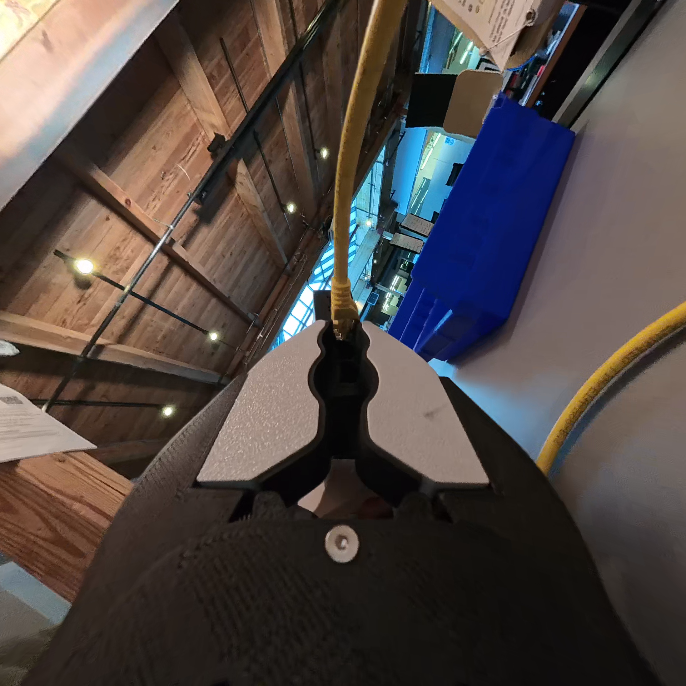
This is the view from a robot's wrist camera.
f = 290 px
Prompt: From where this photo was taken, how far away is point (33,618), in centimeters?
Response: around 220.9 centimeters

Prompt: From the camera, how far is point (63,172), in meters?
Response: around 2.134 meters

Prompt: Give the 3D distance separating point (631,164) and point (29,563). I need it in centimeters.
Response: around 115.5 centimeters

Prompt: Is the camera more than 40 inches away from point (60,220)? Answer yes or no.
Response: yes

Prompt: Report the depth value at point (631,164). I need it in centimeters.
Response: around 19.1 centimeters

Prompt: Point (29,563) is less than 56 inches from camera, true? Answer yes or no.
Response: yes

